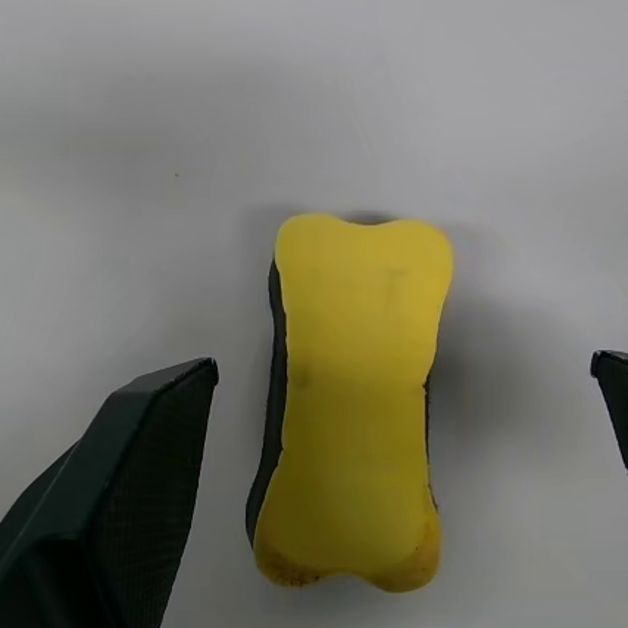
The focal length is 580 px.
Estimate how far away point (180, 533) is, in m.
0.086
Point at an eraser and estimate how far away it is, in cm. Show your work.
Location: (349, 399)
Opposite edges: (341, 575), (360, 223)
Span in the image = sqrt((360 - 341)^2 + (575 - 223)^2) = 353 px
Real span: about 7.0 cm
Depth = focal length * real span / span in the image = 580 * 7.0 / 353 = 11.5 cm
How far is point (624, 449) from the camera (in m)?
0.097
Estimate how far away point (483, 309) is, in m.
0.140
